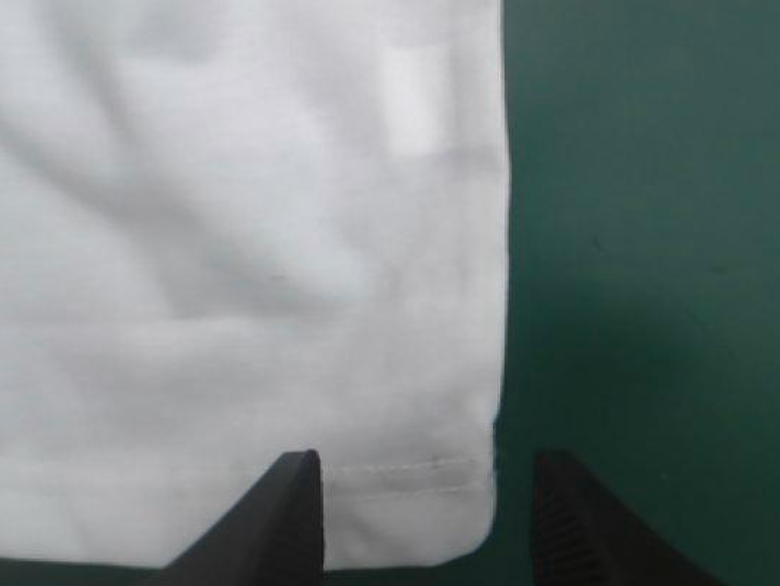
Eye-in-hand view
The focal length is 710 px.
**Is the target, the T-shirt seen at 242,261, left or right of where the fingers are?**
Left.

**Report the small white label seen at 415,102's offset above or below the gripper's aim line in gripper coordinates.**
Up: 6 cm.

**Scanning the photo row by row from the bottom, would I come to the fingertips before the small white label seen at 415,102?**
Yep.

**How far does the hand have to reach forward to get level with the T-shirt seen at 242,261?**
3 cm.

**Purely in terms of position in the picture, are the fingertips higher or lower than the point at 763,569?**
Higher.

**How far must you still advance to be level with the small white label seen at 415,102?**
4 cm.

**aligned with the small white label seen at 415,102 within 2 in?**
Nope.

